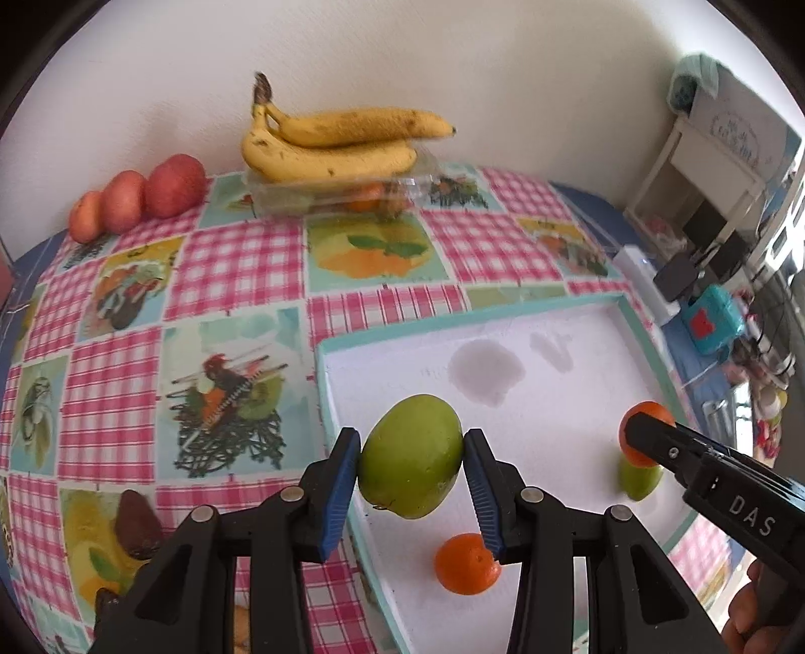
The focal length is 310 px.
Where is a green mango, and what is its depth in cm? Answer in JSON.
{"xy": [410, 455], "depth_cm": 9.9}
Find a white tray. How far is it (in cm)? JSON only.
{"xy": [554, 322], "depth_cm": 25.3}
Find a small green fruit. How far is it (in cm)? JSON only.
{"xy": [640, 478], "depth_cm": 16.6}
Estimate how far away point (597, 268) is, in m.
0.313
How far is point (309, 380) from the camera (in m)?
0.197
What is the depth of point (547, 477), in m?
0.185
